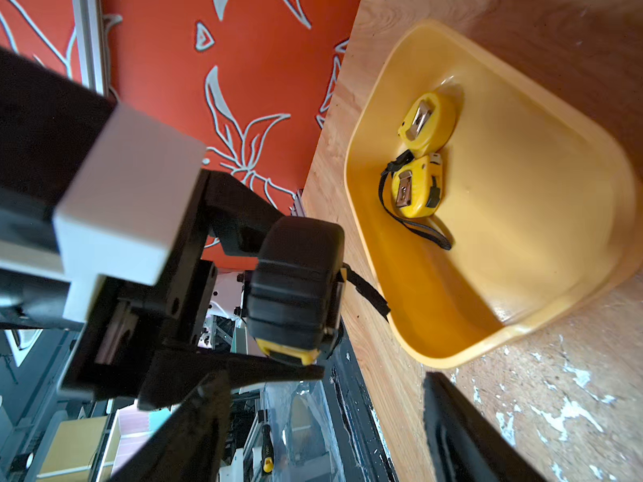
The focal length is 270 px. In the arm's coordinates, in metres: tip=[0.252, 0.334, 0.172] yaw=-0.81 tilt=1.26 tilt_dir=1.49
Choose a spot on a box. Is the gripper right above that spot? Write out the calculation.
Box: at (537, 209)
Where the gripper would land: (572, 368)
Offset right in the picture ≈ 0.004 m
Offset up in the picture ≈ 0.094 m
Picture right, in the arm's axes = (cos(yaw), sin(yaw)) = (cos(-0.81), sin(-0.81)) = (0.689, -0.724)
Picture up, in the arm's axes = (-sin(yaw), cos(yaw)) = (0.724, 0.689)
Move = offset right × picture right + offset up × picture up = 0.004 × (0.689, -0.724) + 0.094 × (0.724, 0.689) = (0.071, 0.062) m
New position = tip + move = (0.252, 0.334) + (0.071, 0.062) = (0.323, 0.396) m
Distance to move = √(0.071² + 0.062²) = 0.094 m
Lined up (within 0.02 m)? 0.094 ≥ 0.02, so no
